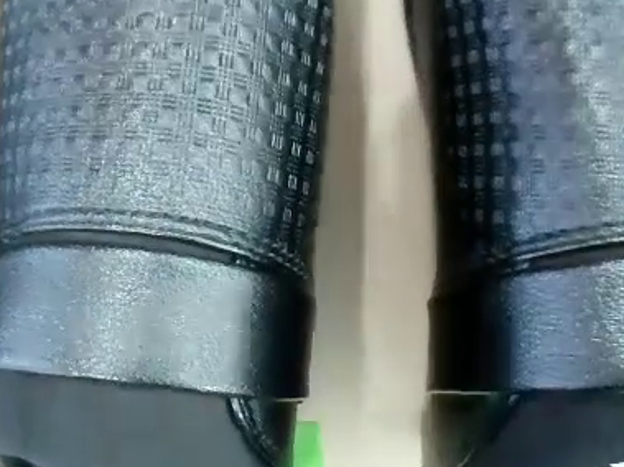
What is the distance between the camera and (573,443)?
0.299 ft

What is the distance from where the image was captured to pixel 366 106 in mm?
164

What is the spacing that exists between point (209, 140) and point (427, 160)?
8.5 cm

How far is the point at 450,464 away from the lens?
0.384ft

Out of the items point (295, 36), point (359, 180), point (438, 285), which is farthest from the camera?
point (359, 180)

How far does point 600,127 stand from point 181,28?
75mm

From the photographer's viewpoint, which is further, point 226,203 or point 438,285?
point 438,285

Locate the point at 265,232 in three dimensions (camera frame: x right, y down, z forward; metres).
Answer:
(-0.008, 0.000, 0.107)

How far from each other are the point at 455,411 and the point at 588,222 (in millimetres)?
48

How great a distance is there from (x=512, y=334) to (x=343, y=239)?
0.087 metres

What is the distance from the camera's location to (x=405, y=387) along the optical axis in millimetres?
208

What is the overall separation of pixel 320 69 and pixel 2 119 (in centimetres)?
6.6

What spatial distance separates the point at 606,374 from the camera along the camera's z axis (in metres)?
0.088

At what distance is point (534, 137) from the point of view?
0.103 meters

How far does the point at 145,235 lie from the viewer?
9.7 cm

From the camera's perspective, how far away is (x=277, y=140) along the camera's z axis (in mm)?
111

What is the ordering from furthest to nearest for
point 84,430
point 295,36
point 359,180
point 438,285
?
point 359,180 > point 438,285 > point 295,36 > point 84,430

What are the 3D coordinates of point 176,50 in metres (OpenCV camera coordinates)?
(-0.024, -0.033, 0.102)

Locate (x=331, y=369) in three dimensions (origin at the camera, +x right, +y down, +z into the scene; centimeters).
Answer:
(0.7, 4.7, 20.6)

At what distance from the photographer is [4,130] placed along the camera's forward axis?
4.27 inches

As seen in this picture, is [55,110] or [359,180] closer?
[55,110]

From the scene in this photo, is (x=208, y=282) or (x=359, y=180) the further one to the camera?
(x=359, y=180)
